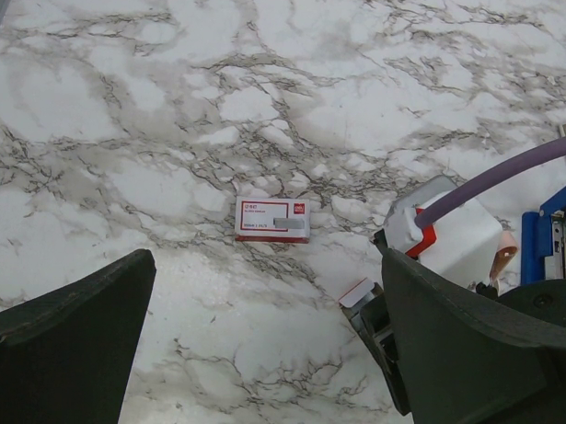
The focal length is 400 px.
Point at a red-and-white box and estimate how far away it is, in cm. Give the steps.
Position in the image: (272, 219)
Opposite edges: (236, 218), (309, 221)
Apparent size = sqrt((309 - 236)^2 + (221 - 218)^2) = 73 px
Real size ≈ 6.6 cm
Depth = focal length * real size / apparent size = 400 * 6.6 / 73 = 36.2 cm
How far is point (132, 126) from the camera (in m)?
0.389
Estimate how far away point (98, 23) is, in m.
0.413
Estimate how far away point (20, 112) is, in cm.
38.3
